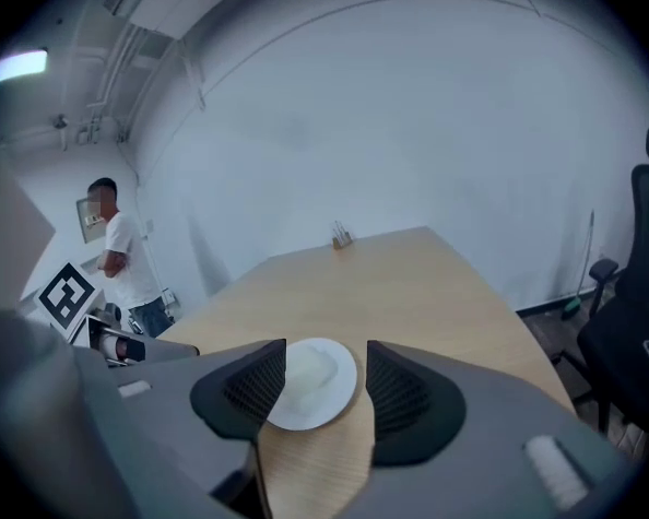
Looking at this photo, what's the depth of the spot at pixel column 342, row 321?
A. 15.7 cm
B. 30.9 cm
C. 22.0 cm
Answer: B.
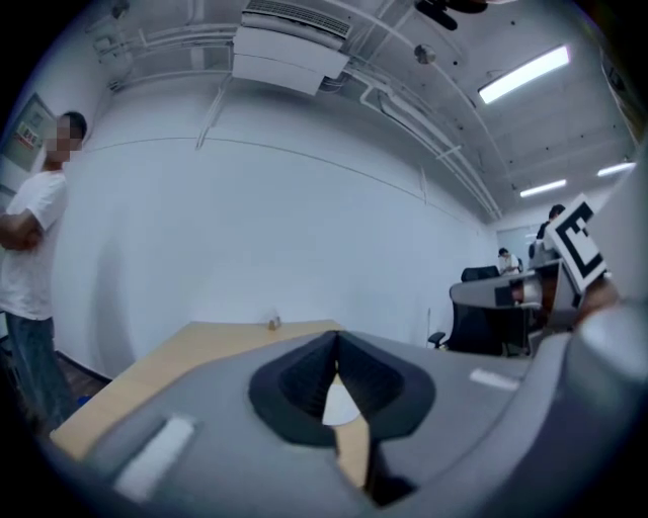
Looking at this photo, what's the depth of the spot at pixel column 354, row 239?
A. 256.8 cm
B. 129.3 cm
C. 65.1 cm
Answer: B.
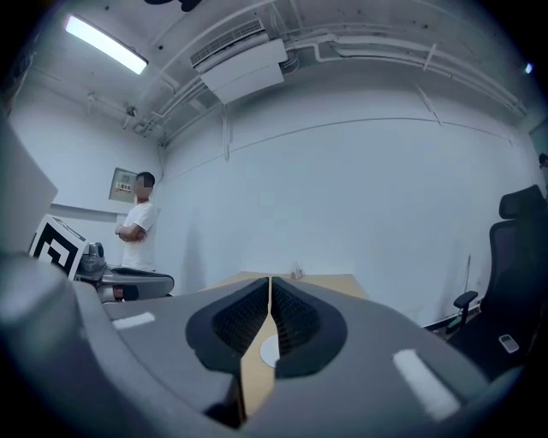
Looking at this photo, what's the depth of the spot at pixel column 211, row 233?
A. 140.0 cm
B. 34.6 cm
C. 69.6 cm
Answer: A.
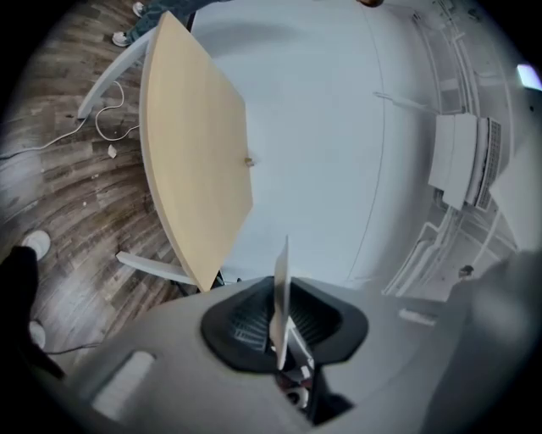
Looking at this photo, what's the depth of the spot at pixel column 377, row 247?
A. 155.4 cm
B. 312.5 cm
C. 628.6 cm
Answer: A.
